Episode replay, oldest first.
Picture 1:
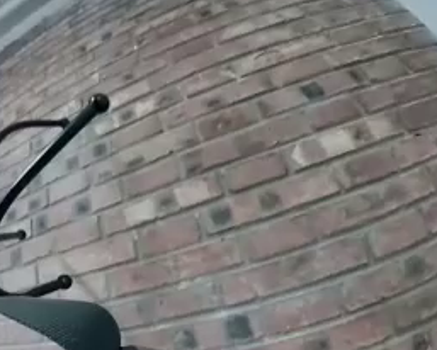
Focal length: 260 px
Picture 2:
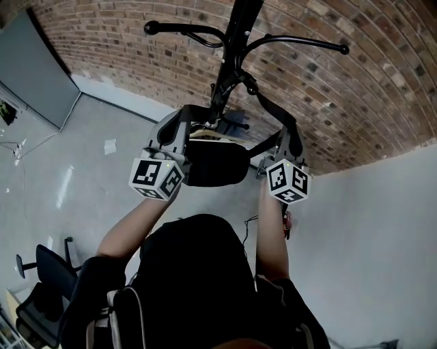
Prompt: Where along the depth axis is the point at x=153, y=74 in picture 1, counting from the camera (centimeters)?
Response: 60.4 cm

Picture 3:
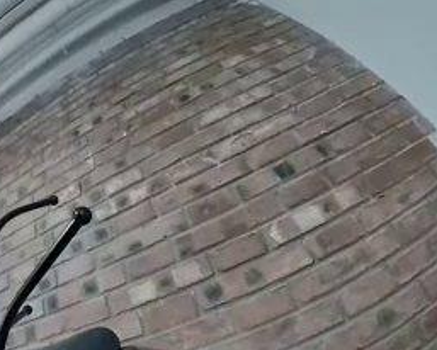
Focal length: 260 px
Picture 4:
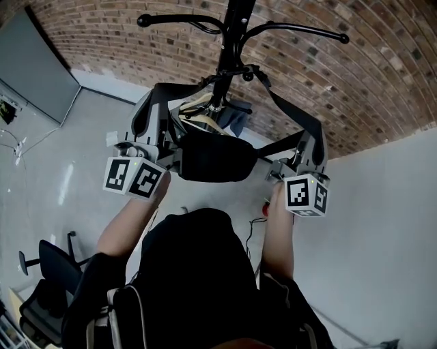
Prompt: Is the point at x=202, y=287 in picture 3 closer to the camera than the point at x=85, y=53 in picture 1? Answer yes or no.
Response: yes

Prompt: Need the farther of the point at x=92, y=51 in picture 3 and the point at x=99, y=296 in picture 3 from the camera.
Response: the point at x=92, y=51 in picture 3

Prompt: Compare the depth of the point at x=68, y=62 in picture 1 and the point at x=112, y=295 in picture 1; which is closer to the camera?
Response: the point at x=112, y=295 in picture 1

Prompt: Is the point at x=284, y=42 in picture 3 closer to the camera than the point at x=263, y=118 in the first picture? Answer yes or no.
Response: no

